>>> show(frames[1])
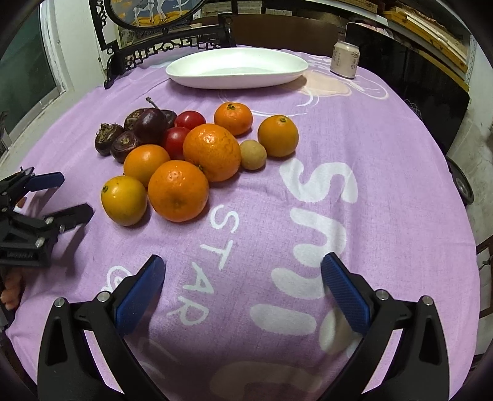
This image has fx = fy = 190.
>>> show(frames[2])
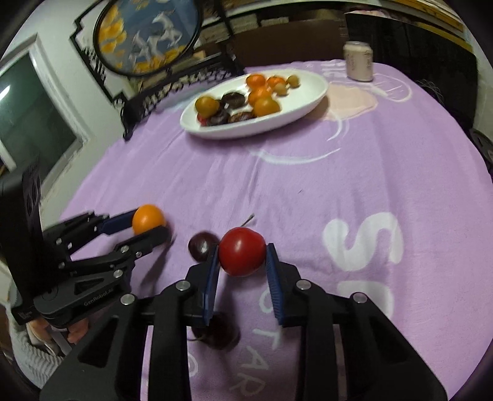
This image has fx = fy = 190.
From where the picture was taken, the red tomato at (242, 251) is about 11.0 centimeters away.
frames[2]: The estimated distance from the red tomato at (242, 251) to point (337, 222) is 8.4 centimeters.
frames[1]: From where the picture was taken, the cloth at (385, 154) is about 16.6 centimeters away.
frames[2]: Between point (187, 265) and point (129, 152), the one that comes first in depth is point (187, 265).
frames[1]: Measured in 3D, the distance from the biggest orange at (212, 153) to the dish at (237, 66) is 31.8 centimeters.
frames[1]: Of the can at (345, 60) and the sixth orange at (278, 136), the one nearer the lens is the sixth orange.
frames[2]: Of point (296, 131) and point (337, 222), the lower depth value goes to point (337, 222).
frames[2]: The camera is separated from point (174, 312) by 5.9 centimeters.
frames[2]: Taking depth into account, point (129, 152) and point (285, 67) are 48.7 centimeters apart.
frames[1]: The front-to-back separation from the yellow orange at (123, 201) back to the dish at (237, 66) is 21.4 centimeters.
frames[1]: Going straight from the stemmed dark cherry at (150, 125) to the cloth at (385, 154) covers 23.5 centimeters.
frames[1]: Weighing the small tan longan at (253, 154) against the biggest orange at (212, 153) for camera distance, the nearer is the biggest orange.
